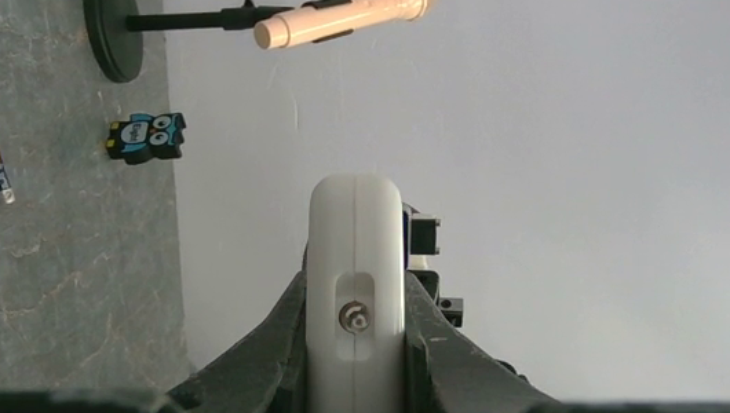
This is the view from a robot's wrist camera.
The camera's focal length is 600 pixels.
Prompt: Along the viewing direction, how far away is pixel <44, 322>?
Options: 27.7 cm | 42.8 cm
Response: 42.8 cm

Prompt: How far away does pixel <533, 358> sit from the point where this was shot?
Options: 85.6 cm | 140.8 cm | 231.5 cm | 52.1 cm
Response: 85.6 cm

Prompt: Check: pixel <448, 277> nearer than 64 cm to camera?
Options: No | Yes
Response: No

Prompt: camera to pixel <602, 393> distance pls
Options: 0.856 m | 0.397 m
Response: 0.856 m

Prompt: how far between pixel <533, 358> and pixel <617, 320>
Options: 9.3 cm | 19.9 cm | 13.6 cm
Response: 13.6 cm

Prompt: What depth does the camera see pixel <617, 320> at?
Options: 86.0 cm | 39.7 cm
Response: 86.0 cm

